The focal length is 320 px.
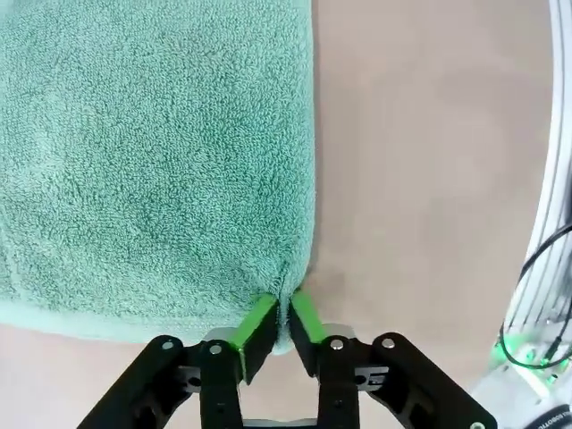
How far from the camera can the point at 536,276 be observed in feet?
1.07

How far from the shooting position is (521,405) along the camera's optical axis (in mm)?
290

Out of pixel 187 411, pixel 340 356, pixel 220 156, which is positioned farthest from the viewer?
pixel 187 411

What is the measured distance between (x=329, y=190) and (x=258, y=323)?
2.46 inches

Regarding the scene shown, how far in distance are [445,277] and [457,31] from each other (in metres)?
0.12

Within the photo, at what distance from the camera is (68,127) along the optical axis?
117 millimetres

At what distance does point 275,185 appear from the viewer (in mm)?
132

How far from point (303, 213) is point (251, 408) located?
13.3cm

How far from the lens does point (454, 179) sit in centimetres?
13.8

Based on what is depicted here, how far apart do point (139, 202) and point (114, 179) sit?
0.050 feet

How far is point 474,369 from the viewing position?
181 millimetres

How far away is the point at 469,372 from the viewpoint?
0.18 m

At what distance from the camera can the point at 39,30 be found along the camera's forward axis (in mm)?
99

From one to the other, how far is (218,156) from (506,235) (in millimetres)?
153

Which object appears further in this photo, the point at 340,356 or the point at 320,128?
the point at 320,128

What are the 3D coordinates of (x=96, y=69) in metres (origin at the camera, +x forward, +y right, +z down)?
(0.111, -0.080, -0.063)

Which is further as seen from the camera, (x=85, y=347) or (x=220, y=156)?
(x=85, y=347)

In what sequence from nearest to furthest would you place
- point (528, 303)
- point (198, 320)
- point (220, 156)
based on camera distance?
1. point (220, 156)
2. point (198, 320)
3. point (528, 303)

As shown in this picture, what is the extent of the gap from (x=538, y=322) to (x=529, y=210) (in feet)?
1.13

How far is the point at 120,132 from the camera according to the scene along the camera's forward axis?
0.395ft

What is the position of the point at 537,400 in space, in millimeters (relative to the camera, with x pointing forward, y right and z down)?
(276, 324, 233)

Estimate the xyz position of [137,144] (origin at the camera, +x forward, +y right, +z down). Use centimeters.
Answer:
(12.3, -6.2, -3.1)

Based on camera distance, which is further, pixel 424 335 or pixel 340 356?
pixel 424 335
